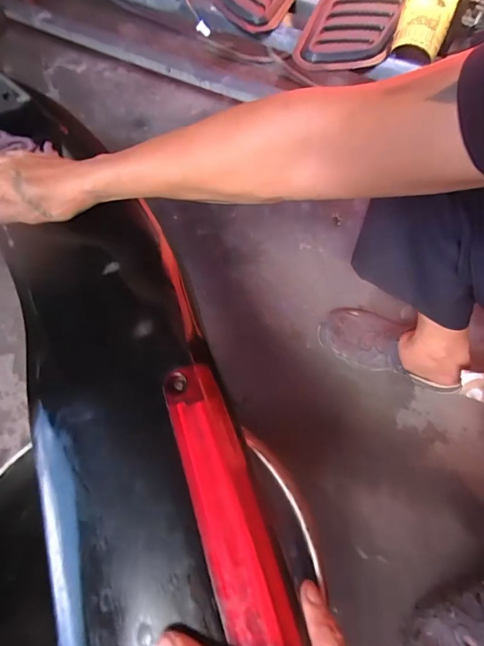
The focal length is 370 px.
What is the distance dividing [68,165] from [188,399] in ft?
0.901

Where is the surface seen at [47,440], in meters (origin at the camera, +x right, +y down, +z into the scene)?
(-0.158, 0.093, 0.320)

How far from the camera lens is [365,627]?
23.21 inches

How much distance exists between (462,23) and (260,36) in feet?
0.969

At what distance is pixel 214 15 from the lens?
22.43 inches

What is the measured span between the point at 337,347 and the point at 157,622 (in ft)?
1.754

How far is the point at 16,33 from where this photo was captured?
0.977 metres

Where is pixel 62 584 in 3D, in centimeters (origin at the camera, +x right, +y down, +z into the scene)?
(-12.8, 18.5, 29.1)

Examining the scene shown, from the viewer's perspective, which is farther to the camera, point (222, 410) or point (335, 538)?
point (335, 538)

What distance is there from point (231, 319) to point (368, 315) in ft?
0.903

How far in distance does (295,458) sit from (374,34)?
2.298 feet

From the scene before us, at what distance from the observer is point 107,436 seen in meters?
0.307

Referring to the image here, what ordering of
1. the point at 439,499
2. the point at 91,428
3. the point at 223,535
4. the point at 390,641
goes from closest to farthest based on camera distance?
the point at 223,535 → the point at 91,428 → the point at 390,641 → the point at 439,499

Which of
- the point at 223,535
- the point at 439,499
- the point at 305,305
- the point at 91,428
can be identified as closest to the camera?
the point at 223,535

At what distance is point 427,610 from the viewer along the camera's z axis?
58.7 centimetres

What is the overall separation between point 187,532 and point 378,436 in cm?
49.1

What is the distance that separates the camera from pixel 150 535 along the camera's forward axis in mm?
278

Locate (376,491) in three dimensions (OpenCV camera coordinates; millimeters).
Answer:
(226, 275, 648)

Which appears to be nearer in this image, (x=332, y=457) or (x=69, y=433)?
(x=69, y=433)

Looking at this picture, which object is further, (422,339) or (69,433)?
(422,339)

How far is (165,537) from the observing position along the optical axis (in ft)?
0.914

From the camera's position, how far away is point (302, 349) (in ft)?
2.466

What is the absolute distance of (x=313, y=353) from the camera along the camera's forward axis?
0.750 metres
